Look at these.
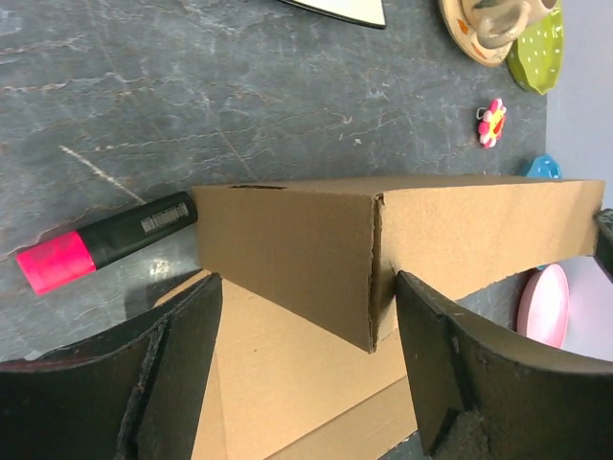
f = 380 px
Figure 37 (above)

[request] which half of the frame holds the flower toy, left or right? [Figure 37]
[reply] right
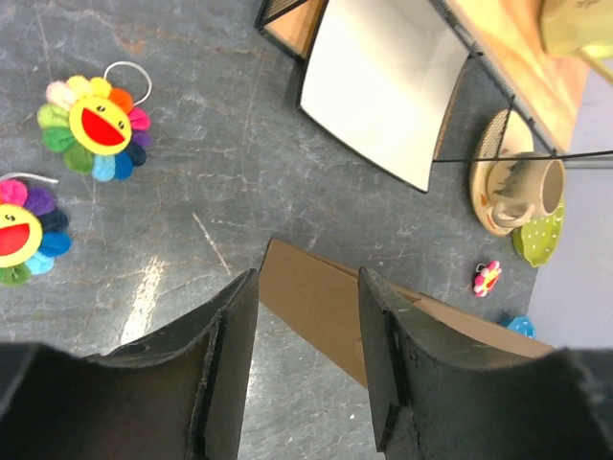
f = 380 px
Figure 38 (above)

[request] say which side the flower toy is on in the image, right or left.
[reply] right
